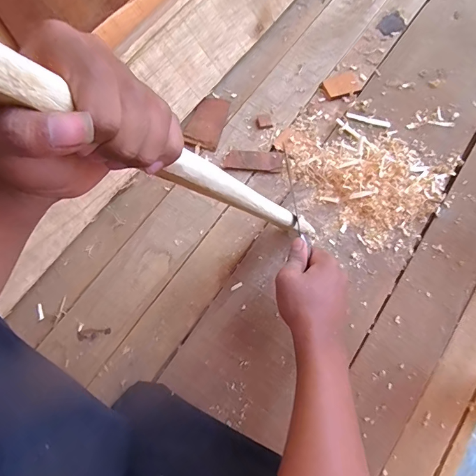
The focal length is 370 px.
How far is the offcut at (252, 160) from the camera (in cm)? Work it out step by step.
Edge pixels: (222, 161), (283, 163)
Actual size ≈ 9.6 cm
Apparent size = √((283 − 222)² + (163 − 161)²) = 61 px
Distance from the camera = focal length × actual size ÷ apparent size = 370 × 9.6 ÷ 61 = 58.2 cm
